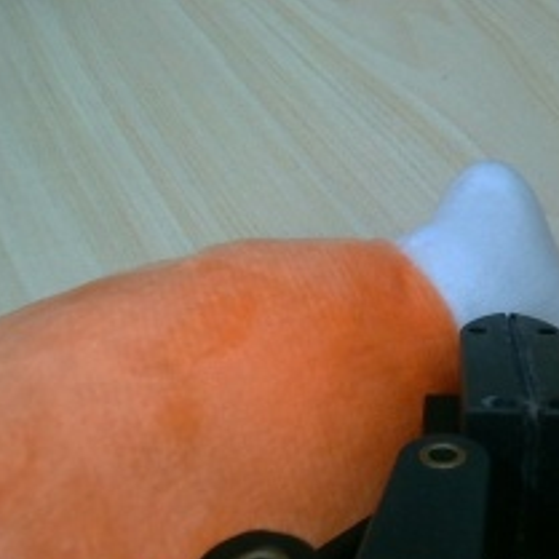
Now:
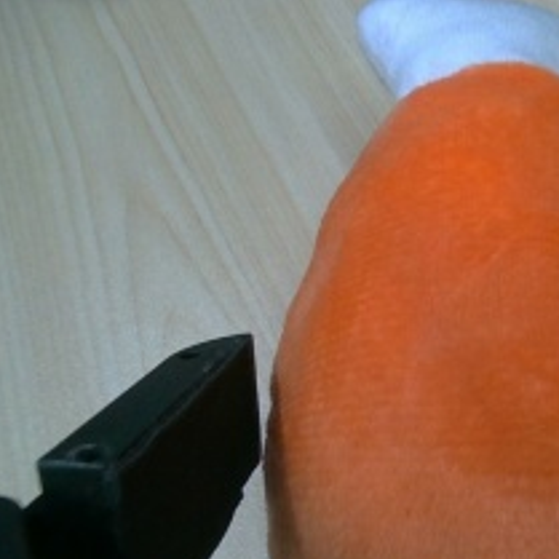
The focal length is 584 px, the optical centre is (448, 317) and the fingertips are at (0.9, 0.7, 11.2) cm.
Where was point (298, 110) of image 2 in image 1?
[23, 170]
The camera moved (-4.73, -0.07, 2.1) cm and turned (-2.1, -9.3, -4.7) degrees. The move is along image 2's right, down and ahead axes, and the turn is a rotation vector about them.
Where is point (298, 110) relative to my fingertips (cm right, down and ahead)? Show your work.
Match in image 1: (23, 170)
Lens distortion: small
Corrected for the turn = (23, 170) rotated by (2.1, 9.3, 4.7) degrees = (163, 134)
Parallax in x = 163 - 298 = -135 px
Pixels from centre = 163 - 448 = -285 px
Depth = (focal length × move right - pixels from centre × move ahead) / parallax = (584 × (-4.73) - (-285) × 2.1) / (-135) = (-2762.32 - (-598.5)) / (-135) = -2163.82 / (-135) = 16.0 cm
Right of the camera = (x - centre x) × depth / focal length = (298 - 448) × 16.0 / 584 = -4.1 cm
Down from the camera = (y - centre y) × depth / focal length = (110 - 317) × 16.0 / 584 = -5.7 cm
From the fingertips = (right, down, depth) - fingertips = (-4.1, -5.7, 16.0) - (0.9, 0.7, 11.2) = (-5.0, -6.4, 4.8) cm
Is that point where the fingertips would close? no
